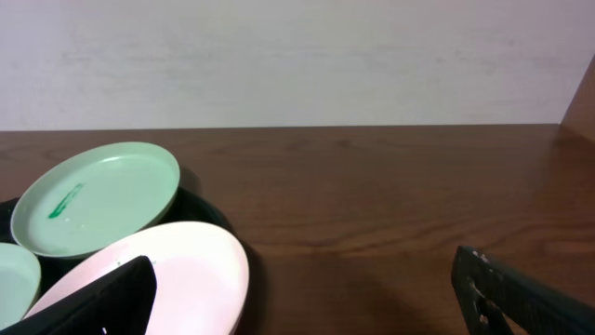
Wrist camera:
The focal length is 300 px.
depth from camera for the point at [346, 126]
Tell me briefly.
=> The distance between the lens and the point at [346, 126] is 62 centimeters.
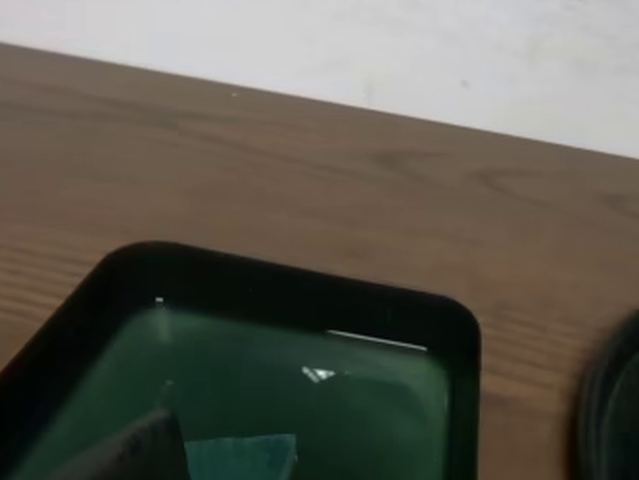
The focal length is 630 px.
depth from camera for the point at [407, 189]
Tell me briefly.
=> The distance between the lens and the point at [407, 189] is 49 centimeters.
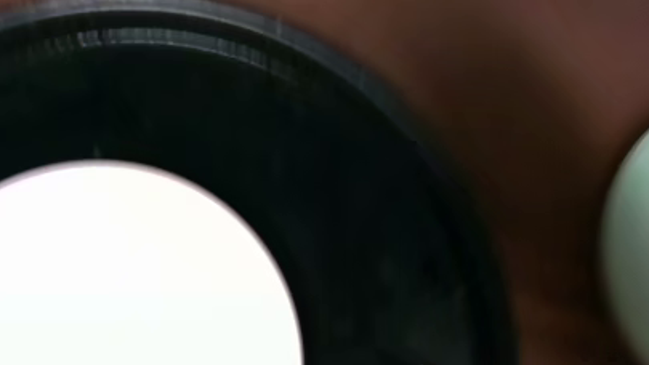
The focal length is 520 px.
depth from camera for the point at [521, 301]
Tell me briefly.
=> The distance between the lens and the point at [521, 301] is 26 centimeters.
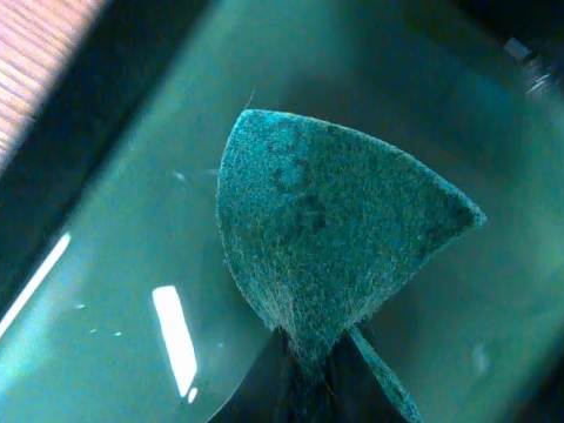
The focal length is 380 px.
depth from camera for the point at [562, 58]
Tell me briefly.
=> The distance between the lens and the point at [562, 58] is 12 centimeters.
